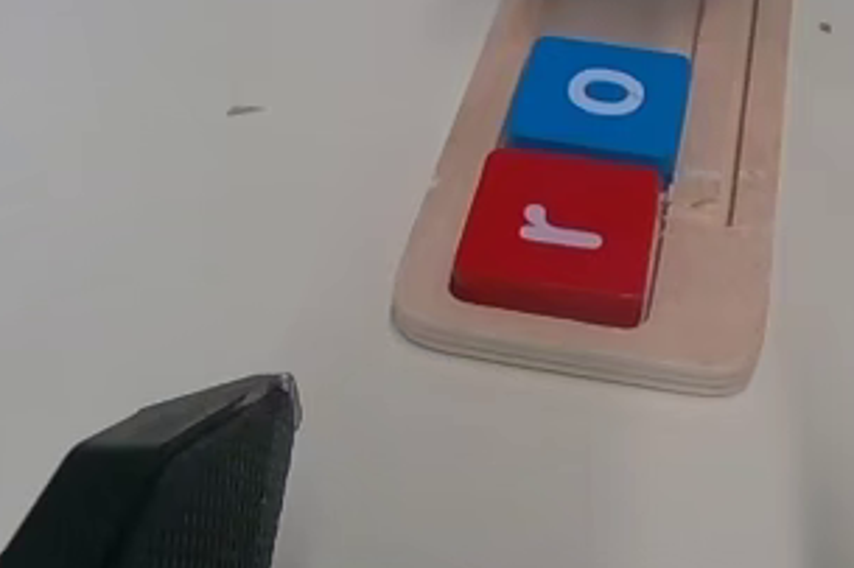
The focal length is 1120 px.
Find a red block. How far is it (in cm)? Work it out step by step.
Position in the image: (564, 228)
Edge pixels: (469, 221), (657, 251)
Size in pixels = √((657 − 469)² + (251 − 221)²) = 190 px
Physical size ≈ 3.2 cm
Depth = focal length × physical size ÷ size in pixels = 1120 × 3.2 ÷ 190 = 18.9 cm
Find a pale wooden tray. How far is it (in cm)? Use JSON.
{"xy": [718, 9], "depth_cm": 24.0}
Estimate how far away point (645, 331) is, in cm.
18.1
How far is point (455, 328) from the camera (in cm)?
17.9
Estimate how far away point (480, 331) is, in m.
0.179
